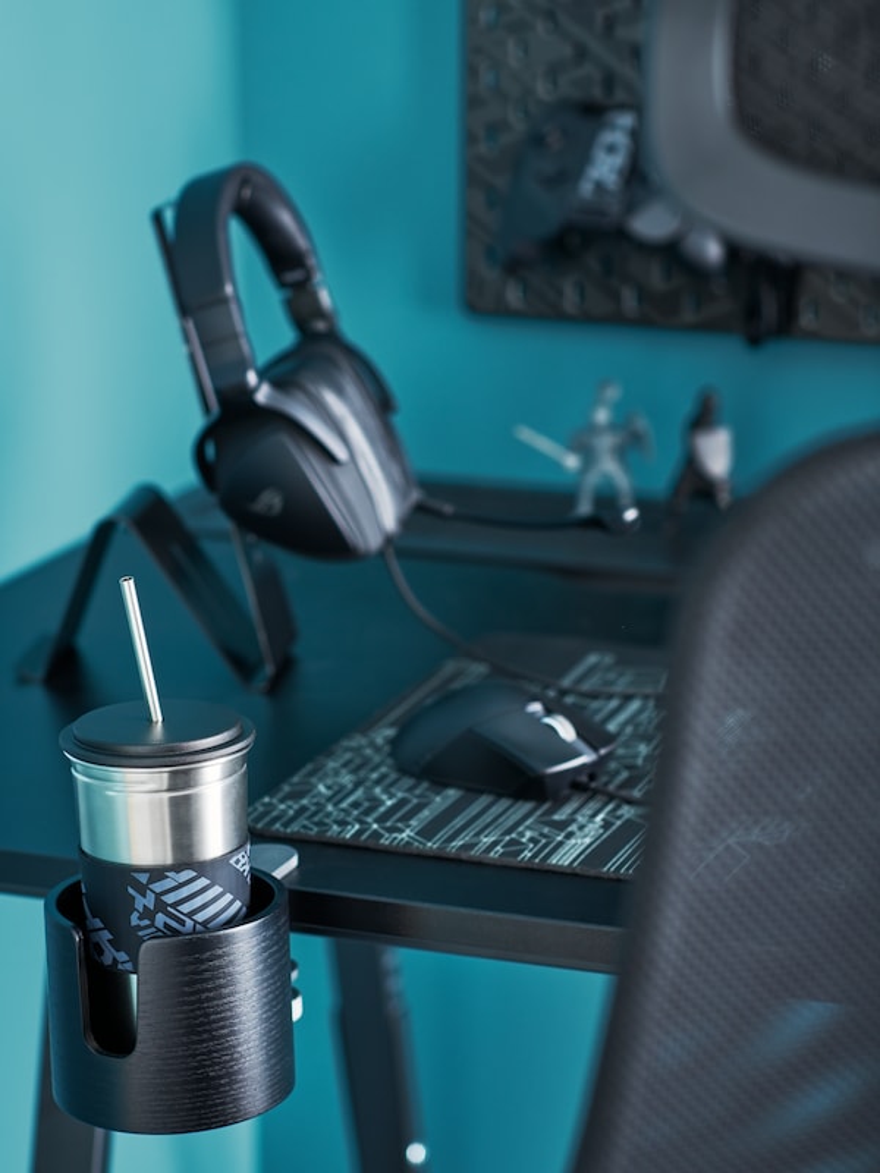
Seen from the camera, the black headphone stand lies at a depth of 1.5 metres.
From the viewpoint of this photo, the black cup holder is 1.2 metres away.
For the black headset versus the stainless steel tumbler, closer to the camera is the stainless steel tumbler.
Looking through the camera, the headset headband is about 1.5 metres away.
